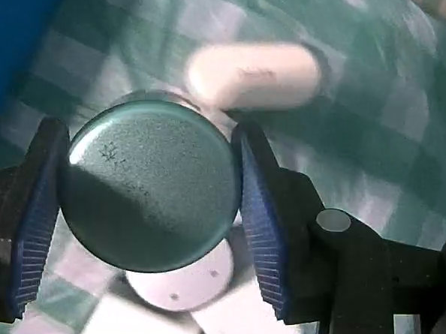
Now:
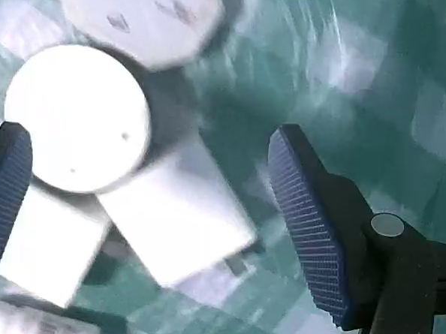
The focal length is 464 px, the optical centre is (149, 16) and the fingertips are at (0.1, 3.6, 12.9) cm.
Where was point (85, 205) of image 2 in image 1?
[180, 319]
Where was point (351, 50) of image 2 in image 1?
[374, 197]
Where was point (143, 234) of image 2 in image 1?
out of view
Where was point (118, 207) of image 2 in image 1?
[205, 319]
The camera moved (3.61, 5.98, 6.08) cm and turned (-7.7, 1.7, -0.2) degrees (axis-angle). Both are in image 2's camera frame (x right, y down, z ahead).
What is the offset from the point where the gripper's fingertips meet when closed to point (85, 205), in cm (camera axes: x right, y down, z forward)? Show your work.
Same point in image 1: (180, 319)
Lens distortion: too large to triangulate
Estimated depth ≈ 17.6 cm
Right of the camera ≈ -2.6 cm
Down from the camera ≈ 7.7 cm
From the fingertips = (right, down, depth) − fingertips = (-2.6, 7.7, 17.6) − (0.1, 3.6, 12.9) = (-2.7, 4.1, 4.7) cm
Between the fingers? no
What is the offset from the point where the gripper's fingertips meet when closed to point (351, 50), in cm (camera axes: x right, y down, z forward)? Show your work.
Same point in image 1: (374, 197)
Lens distortion: too large to triangulate
Estimated depth ≈ 19.4 cm
Right of the camera ≈ 9.1 cm
Down from the camera ≈ 1.5 cm
From the fingertips = (right, down, depth) − fingertips = (9.1, 1.5, 19.4) − (0.1, 3.6, 12.9) = (9.0, -2.1, 6.5) cm
Between the fingers? no
